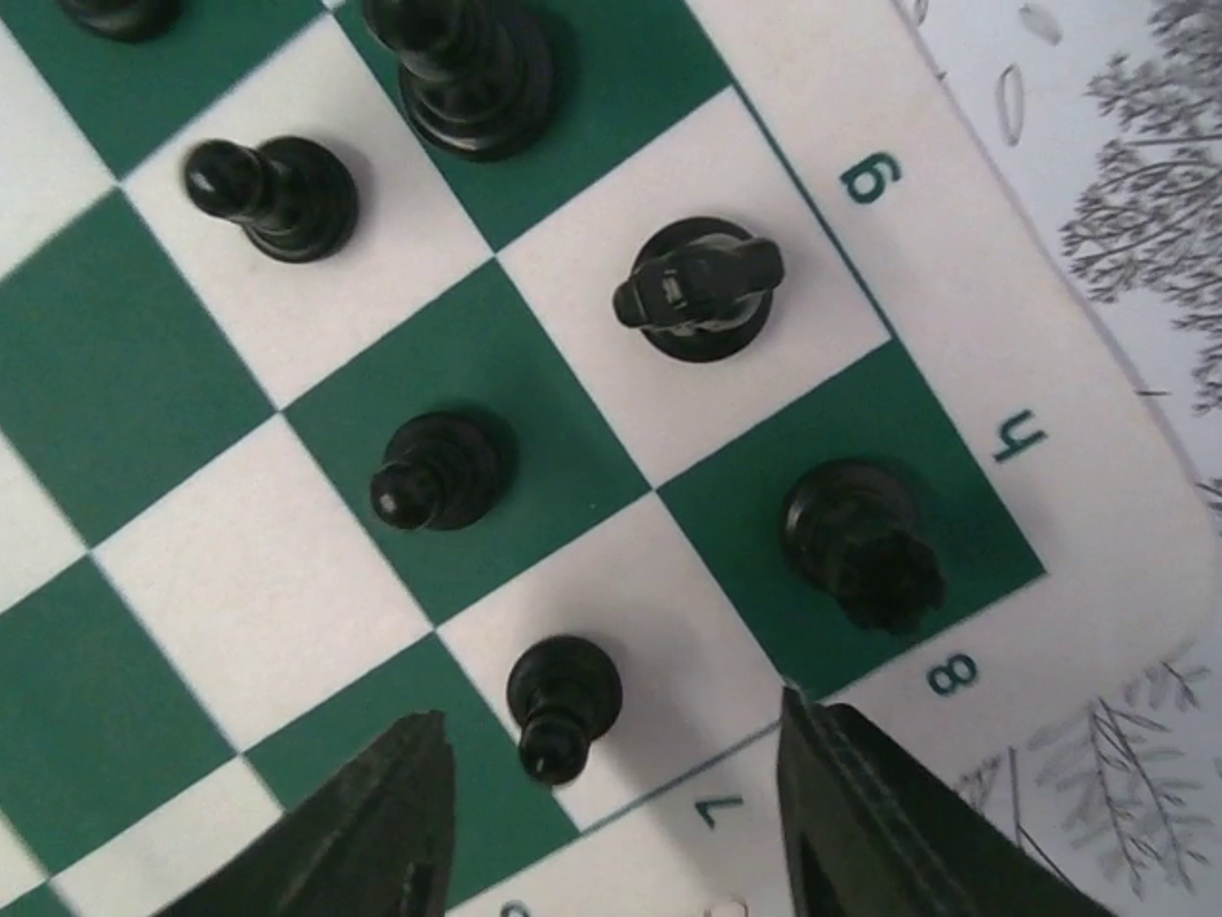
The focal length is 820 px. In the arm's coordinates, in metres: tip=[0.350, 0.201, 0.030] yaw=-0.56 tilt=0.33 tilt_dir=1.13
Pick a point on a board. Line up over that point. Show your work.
Board: at (126, 625)
Where the gripper would land: (640, 690)
Gap right in the image: about -0.075 m
Gap up in the image: about 0.009 m
Image right, in the arm's axes = (cos(yaw), sin(yaw)) = (cos(-0.56), sin(-0.56)) = (0.847, -0.531)
Image up, in the arm's axes = (-sin(yaw), cos(yaw)) = (0.531, 0.847)
Move = gap right * image right + gap up * image up = -0.075 * (0.847, -0.531) + 0.009 * (0.531, 0.847) = (-0.059, 0.047) m
Target = tip + move = (0.350, 0.201) + (-0.059, 0.047) = (0.291, 0.248) m
Distance to move = sqrt((-0.059)^2 + 0.047^2) = 0.075 m
Lined up before the move (within 0.02 m)? 0.075 >= 0.02, so no
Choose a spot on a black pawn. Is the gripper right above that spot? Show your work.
Black pawn: at (564, 688)
Where the gripper would land: (640, 690)
Gap right in the image: about -0.009 m
Gap up in the image: about 0.005 m
Image right, in the arm's axes = (cos(yaw), sin(yaw)) = (cos(-0.56), sin(-0.56)) = (0.847, -0.531)
Image up, in the arm's axes = (-sin(yaw), cos(yaw)) = (0.531, 0.847)
Move = gap right * image right + gap up * image up = -0.009 * (0.847, -0.531) + 0.005 * (0.531, 0.847) = (-0.005, 0.009) m
Target = tip + move = (0.350, 0.201) + (-0.005, 0.009) = (0.345, 0.210) m
Distance to move = sqrt((-0.005)^2 + 0.009^2) = 0.010 m
Lined up (within 0.02 m)? 0.010 < 0.02, so yes
